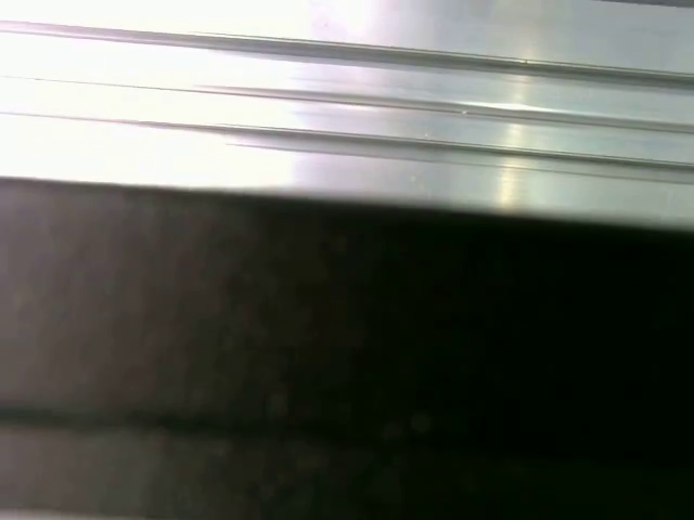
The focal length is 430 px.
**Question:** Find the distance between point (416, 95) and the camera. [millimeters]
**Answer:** Around 186 mm

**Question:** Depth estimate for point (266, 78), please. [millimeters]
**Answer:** Around 185 mm

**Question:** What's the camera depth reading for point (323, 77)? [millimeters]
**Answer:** Around 185 mm

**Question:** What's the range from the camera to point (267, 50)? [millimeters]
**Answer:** Around 184 mm

